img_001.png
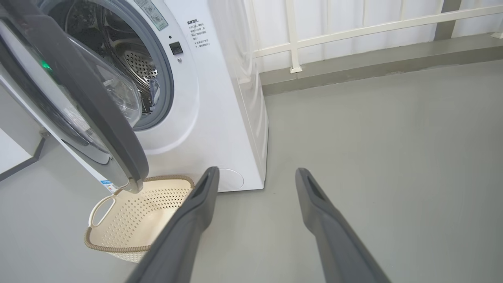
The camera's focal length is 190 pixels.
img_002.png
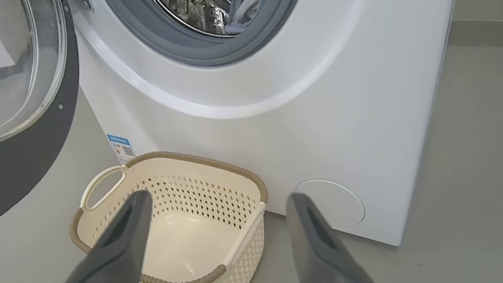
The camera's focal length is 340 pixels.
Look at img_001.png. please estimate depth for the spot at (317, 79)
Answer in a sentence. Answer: The estimated depth of the spot at (317, 79) from the camera is 44.3 inches.
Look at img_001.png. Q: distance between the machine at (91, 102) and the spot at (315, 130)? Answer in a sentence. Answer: Measured point to point, the machine at (91, 102) and the spot at (315, 130) are 29.1 inches apart.
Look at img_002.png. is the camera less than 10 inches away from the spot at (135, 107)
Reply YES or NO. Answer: NO
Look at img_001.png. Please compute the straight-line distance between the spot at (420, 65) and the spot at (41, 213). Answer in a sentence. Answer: The spot at (41, 213) lies at a distance from the spot at (420, 65) of about 78.4 inches.
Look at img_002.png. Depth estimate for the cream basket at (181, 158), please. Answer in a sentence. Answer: The camera sees the cream basket at (181, 158) at a depth of 22.6 inches.
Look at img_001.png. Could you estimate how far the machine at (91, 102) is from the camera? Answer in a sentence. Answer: The distance between the camera and the machine at (91, 102) comes out to 8.1 inches.
